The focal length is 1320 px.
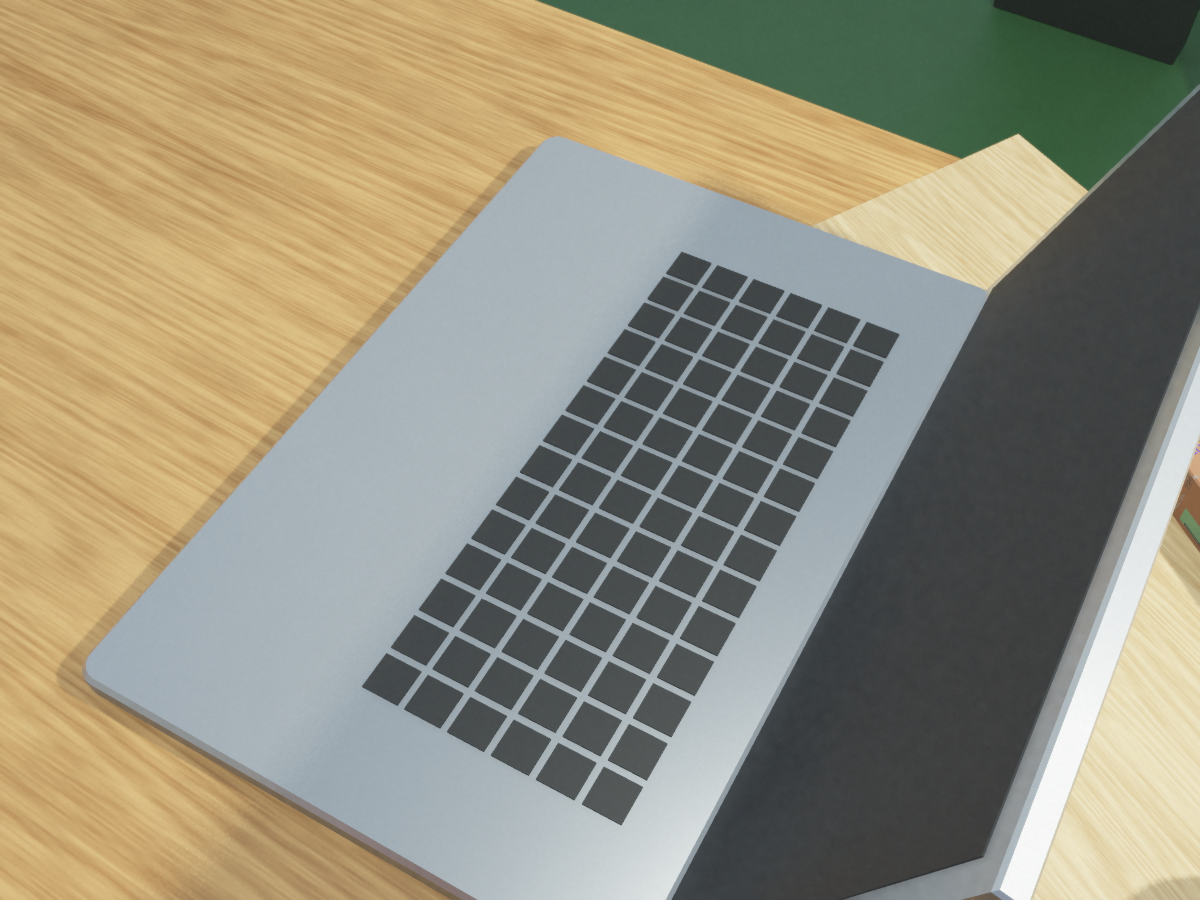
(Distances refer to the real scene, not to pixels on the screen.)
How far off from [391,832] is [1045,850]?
271 mm

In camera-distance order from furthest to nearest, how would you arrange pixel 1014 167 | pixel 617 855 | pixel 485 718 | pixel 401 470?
pixel 1014 167 → pixel 401 470 → pixel 485 718 → pixel 617 855

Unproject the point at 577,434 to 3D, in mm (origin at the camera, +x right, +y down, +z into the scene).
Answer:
(-10, -7, 568)

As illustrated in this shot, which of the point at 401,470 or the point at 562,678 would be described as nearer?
the point at 562,678

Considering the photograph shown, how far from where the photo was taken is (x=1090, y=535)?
309mm

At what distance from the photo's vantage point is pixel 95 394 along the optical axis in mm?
605

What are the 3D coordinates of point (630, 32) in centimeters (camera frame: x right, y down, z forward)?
(5.0, -68.6, 217.6)

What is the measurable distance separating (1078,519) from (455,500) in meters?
0.287

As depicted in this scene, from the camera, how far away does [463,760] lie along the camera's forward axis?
48.0 cm

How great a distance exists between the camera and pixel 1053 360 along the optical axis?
43.5 centimetres

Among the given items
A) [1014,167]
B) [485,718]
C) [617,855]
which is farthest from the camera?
[1014,167]

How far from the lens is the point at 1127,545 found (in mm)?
289

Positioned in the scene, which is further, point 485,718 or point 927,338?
point 927,338

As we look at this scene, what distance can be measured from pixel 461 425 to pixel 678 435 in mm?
94

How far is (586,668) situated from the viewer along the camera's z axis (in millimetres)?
500

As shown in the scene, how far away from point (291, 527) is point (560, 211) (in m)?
0.215

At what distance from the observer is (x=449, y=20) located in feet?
2.539

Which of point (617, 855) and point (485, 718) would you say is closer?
point (617, 855)

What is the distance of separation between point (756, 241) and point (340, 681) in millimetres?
292

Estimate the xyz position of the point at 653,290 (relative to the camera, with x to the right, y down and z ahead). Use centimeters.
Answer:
(2.5, -7.5, 61.9)

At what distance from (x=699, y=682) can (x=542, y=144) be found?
1.037ft

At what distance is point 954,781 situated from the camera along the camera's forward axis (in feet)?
0.952

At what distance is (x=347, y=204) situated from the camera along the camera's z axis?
26.76 inches
